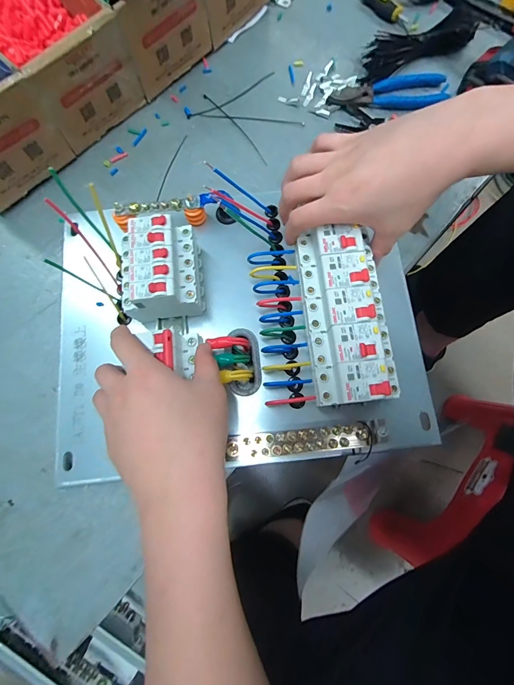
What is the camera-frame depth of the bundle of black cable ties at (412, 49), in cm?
46.3
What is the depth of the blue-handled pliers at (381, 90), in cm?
45.4
